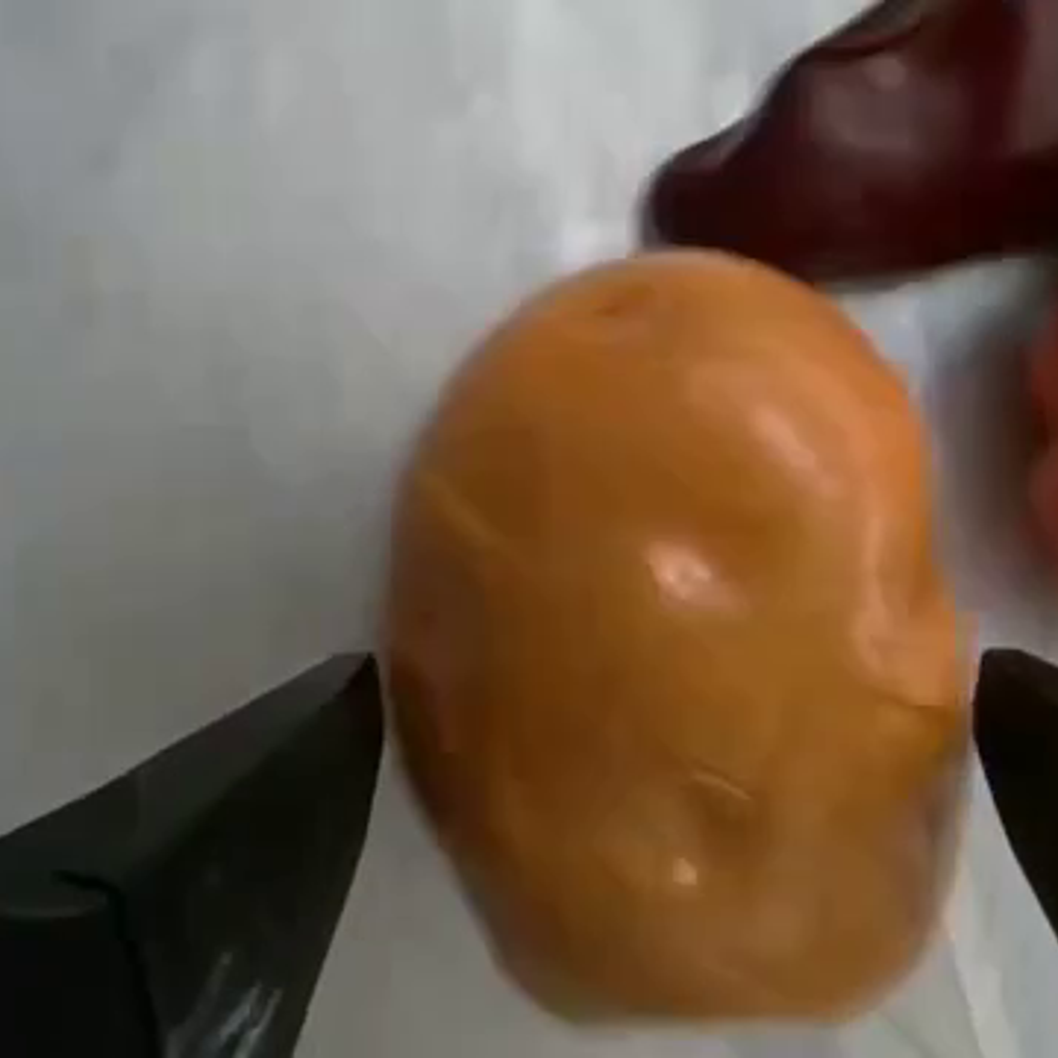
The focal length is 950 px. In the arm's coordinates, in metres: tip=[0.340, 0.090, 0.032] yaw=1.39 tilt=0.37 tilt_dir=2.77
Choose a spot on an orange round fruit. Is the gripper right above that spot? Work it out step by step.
Orange round fruit: pixel (668, 630)
Going straight down, the gripper lands at: (684, 696)
Error right in the image ≈ -0.005 m
Error up in the image ≈ 0.010 m
Image right, in the arm's axes = (cos(yaw), sin(yaw)) = (cos(1.39), sin(1.39)) = (0.180, 0.984)
Image up, in the arm's axes = (-sin(yaw), cos(yaw)) = (-0.984, 0.180)
Move = error right × image right + error up × image up = -0.005 × (0.180, 0.984) + 0.010 × (-0.984, 0.180) = (-0.011, -0.003) m
Target = tip + move = (0.340, 0.090) + (-0.011, -0.003) = (0.329, 0.087) m
Length of the move = √((-0.011)² + (-0.003)²) = 0.011 m
Lined up (within 0.02 m)? 0.011 < 0.02, so yes
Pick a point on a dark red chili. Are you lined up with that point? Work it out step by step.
Dark red chili: pixel (1021, 133)
Going straight down, the gripper lands at: (684, 696)
Error right in the image ≈ 0.046 m
Error up in the image ≈ 0.071 m
Image right, in the arm's axes = (cos(yaw), sin(yaw)) = (cos(1.39), sin(1.39)) = (0.180, 0.984)
Image up, in the arm's axes = (-sin(yaw), cos(yaw)) = (-0.984, 0.180)
Move = error right × image right + error up × image up = 0.046 × (0.180, 0.984) + 0.071 × (-0.984, 0.180) = (-0.062, 0.058) m
Target = tip + move = (0.340, 0.090) + (-0.062, 0.058) = (0.278, 0.148) m
Length of the move = √((-0.062)² + 0.058²) = 0.085 m
Lined up (within 0.02 m)? 0.085 ≥ 0.02, so no
